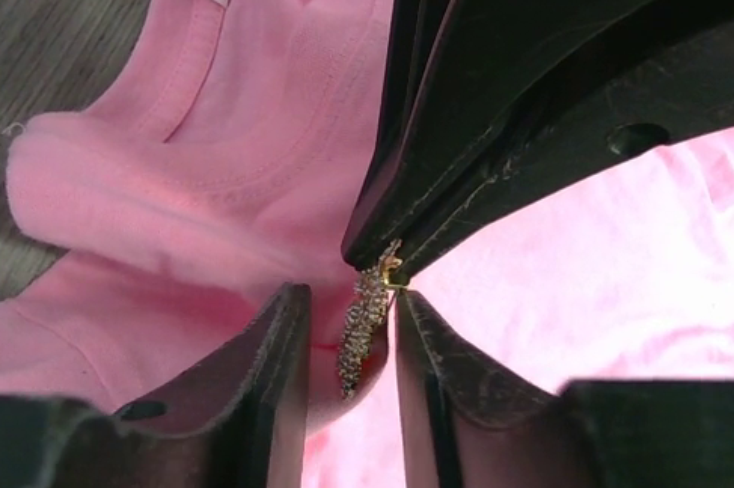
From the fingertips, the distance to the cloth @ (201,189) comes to six centimetres.
